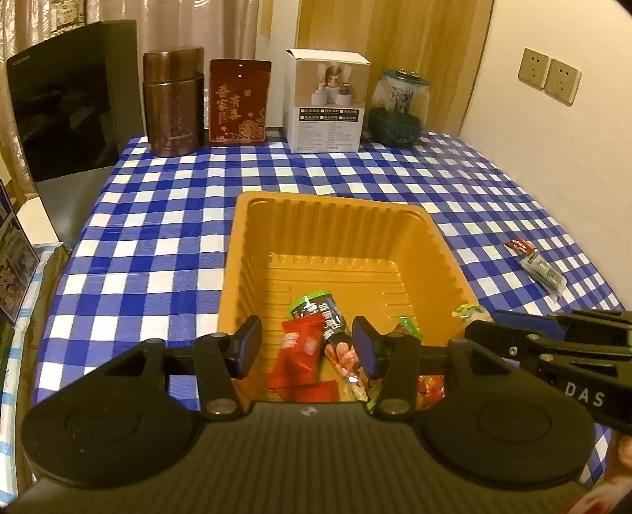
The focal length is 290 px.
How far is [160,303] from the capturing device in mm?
261

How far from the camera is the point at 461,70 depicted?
1.972 feet

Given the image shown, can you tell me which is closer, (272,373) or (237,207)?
(272,373)

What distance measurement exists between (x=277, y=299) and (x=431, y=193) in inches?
13.56

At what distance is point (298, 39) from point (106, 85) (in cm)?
44.2

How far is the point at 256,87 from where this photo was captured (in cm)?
45.4

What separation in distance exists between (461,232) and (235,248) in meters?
0.338

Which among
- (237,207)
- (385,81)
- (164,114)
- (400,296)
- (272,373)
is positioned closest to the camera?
(272,373)

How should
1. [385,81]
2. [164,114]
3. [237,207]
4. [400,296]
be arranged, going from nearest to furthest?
[237,207] < [400,296] < [164,114] < [385,81]

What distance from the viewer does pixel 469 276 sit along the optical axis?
33.8 cm

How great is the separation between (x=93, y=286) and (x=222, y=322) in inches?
7.48

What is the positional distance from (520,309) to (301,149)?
448 mm

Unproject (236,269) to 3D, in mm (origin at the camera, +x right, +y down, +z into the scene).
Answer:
(-55, 15, 222)

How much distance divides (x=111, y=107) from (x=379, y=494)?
769mm

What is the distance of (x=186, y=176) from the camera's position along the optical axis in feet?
1.415

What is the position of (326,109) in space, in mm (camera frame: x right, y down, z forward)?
(33, -247, 480)

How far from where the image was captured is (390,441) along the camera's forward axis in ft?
0.159

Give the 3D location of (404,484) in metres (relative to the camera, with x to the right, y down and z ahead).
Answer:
(0.017, 0.041, 0.037)

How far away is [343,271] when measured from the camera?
32.6 cm

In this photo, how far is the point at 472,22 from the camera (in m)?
0.499

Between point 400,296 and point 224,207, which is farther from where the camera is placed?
point 224,207

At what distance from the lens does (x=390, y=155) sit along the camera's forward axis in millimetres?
564

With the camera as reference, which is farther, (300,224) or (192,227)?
(192,227)
